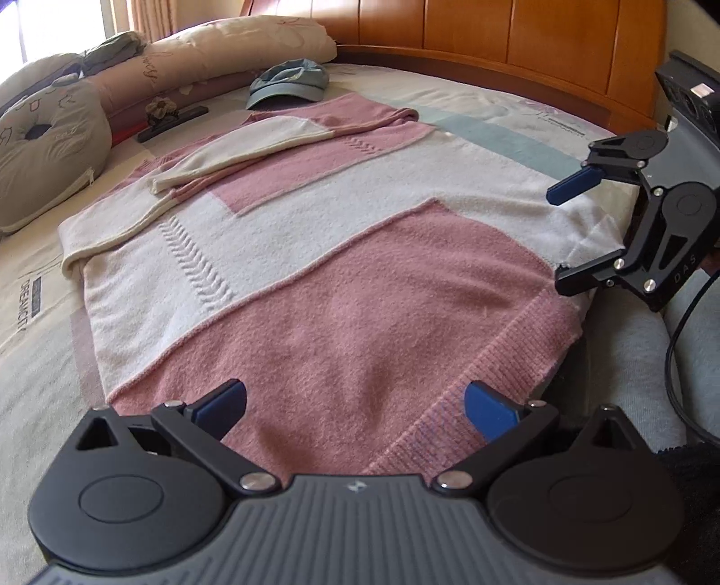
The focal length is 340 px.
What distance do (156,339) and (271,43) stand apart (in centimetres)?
90.5

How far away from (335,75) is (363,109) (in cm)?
43.6

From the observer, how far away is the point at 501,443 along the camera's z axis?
0.072 metres

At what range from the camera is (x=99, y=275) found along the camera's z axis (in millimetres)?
232

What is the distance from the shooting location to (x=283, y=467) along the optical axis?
0.139 m

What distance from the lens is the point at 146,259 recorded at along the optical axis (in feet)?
0.806

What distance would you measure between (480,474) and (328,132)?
40.7 cm

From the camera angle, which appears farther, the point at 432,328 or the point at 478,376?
the point at 432,328

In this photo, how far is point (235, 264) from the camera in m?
0.233

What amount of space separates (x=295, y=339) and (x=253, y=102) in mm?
569

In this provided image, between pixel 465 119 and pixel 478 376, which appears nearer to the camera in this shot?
pixel 478 376

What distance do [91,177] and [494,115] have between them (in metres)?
0.700

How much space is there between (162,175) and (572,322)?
17.62 inches

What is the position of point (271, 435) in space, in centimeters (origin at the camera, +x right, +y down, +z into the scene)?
(-4.1, 6.3, 14.9)

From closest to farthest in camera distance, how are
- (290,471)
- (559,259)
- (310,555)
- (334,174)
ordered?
1. (310,555)
2. (290,471)
3. (559,259)
4. (334,174)

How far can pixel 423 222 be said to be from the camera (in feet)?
0.835

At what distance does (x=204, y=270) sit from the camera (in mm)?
229

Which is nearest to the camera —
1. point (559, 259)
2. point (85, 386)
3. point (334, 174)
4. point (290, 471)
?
point (290, 471)

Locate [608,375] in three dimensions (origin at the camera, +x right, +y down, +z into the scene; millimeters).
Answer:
(187, 53, 194)

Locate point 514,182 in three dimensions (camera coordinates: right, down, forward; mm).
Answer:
(168, -130, 313)

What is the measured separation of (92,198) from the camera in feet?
1.207

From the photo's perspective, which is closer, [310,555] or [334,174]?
[310,555]

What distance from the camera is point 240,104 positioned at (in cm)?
59.1
